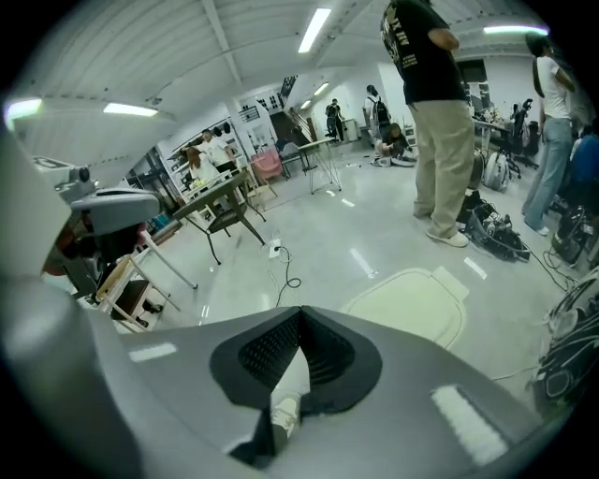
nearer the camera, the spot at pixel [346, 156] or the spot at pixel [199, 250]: the spot at pixel [199, 250]
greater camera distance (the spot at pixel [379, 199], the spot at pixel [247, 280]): the spot at pixel [379, 199]
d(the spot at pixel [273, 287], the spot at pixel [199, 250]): 1.54 metres
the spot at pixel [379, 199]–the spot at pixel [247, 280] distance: 1.44 metres
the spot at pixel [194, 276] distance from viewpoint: 1.29 metres
